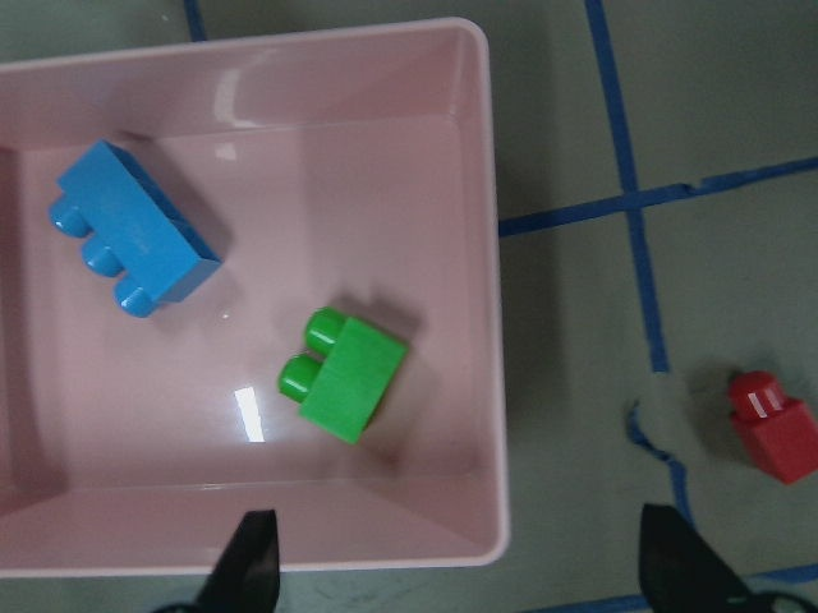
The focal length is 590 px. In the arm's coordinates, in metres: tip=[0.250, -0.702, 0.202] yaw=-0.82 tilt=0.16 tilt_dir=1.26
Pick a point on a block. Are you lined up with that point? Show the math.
Block: pixel (111, 201)
Spot straight below the gripper: (460, 418)
Gap right in the image: about -0.197 m
Gap up in the image: about 0.132 m
Image right, in the arm's axes = (cos(yaw), sin(yaw)) = (cos(-0.82), sin(-0.82)) = (0.682, -0.731)
Image up, in the arm's axes = (-sin(yaw), cos(yaw)) = (0.731, 0.682)
Move = gap right * image right + gap up * image up = -0.197 * (0.682, -0.731) + 0.132 * (0.731, 0.682) = (-0.038, 0.234) m
Target = tip + move = (0.250, -0.702) + (-0.038, 0.234) = (0.212, -0.468) m
Length of the move = sqrt((-0.038)^2 + 0.234^2) = 0.237 m
Lined up (within 0.02 m)? 0.237 >= 0.02, so no
